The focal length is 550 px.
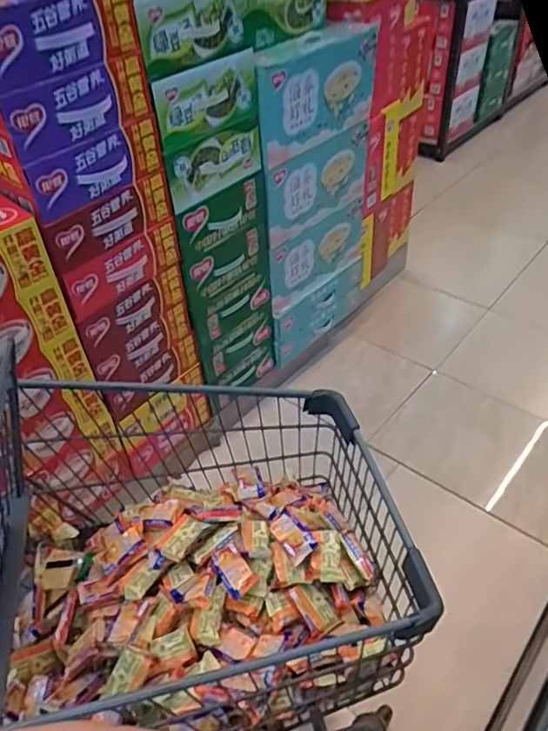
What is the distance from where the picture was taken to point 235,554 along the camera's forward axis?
0.768 m

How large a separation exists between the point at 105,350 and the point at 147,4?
65.9 cm

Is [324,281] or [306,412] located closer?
[306,412]

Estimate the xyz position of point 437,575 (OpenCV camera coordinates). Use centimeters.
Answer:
(38.2, 49.0, 129.2)

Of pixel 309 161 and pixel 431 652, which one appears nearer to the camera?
pixel 431 652

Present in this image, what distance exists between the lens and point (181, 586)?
0.754 metres

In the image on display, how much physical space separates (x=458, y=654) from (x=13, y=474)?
0.958 metres

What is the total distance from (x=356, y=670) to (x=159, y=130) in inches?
39.18

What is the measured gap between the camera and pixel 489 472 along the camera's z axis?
156.5 cm

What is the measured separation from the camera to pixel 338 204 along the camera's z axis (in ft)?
5.528

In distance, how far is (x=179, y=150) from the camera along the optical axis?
1.150 m

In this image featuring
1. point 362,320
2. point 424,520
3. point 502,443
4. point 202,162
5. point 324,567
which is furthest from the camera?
point 362,320

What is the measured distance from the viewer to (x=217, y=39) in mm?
1166

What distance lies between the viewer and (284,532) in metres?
0.775

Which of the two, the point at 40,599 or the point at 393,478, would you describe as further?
the point at 393,478

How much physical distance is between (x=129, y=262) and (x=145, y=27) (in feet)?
1.430

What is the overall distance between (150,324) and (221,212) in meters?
0.304

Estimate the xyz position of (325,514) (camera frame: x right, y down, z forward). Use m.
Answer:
(0.080, 0.231, 0.857)

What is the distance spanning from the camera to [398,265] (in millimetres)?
2389

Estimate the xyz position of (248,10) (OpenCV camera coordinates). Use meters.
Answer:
(-0.058, -0.809, 1.260)

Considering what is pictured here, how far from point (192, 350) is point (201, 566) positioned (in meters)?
0.729

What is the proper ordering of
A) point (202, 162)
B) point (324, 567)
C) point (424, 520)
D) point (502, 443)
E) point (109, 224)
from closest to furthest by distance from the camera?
1. point (324, 567)
2. point (109, 224)
3. point (202, 162)
4. point (424, 520)
5. point (502, 443)

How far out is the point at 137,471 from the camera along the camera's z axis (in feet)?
4.572
